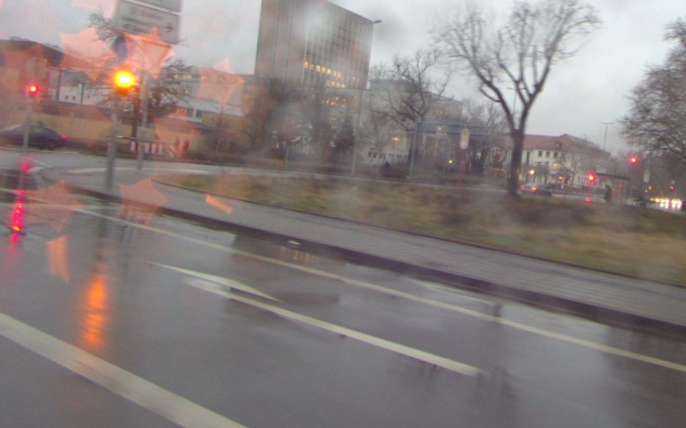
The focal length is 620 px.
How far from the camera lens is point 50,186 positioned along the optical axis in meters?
17.0

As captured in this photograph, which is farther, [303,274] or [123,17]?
[123,17]

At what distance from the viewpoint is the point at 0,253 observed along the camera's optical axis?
805 centimetres

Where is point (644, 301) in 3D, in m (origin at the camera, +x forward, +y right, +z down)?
(8.57, 4.39, 1.26)

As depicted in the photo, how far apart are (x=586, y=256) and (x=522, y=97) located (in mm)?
19091

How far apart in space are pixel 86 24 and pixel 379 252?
34.7 feet

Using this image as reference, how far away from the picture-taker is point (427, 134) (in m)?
77.2

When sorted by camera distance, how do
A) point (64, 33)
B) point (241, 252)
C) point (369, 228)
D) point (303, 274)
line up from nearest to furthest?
point (303, 274) < point (241, 252) < point (369, 228) < point (64, 33)

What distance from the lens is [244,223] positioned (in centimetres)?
1303

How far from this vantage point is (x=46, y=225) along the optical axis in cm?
1702

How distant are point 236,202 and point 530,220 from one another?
772 cm

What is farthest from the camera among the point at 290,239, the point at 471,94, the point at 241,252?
the point at 471,94

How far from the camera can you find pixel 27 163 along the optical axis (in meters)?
16.7

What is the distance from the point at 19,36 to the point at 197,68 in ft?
13.3

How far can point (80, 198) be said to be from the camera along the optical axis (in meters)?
17.3

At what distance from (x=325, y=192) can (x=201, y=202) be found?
15.6 feet

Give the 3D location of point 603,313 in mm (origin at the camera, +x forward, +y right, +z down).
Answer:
(7992, 3496, 1305)

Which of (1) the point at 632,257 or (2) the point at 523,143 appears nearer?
(1) the point at 632,257

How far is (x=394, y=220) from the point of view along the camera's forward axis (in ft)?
49.2

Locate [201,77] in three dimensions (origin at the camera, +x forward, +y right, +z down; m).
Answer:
(17.90, -3.85, -3.65)

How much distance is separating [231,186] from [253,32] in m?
4.62

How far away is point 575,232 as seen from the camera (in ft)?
48.5

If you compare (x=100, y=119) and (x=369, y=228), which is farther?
(x=100, y=119)
